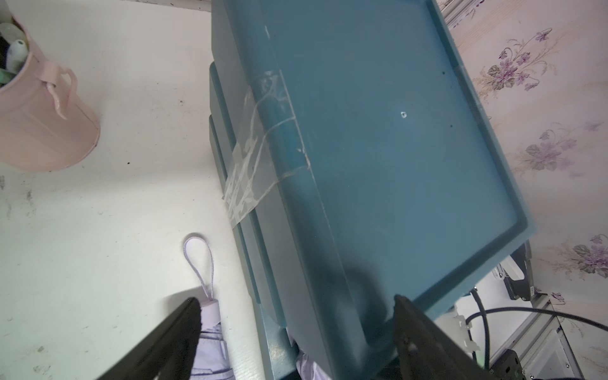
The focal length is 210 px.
How should I move — left/right, up/down — so the gripper aims at the pink bucket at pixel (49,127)?
(A) right: 9 inches, down: 2 inches (B) right: 9 inches, up: 2 inches (C) left: 9 inches, up: 2 inches (D) left: 9 inches, down: 2 inches
Answer: C
Please estimate how far the pink bucket lies ahead of the gripper tips along its pointing axis.
(A) 5 inches (B) 3 inches
Answer: A
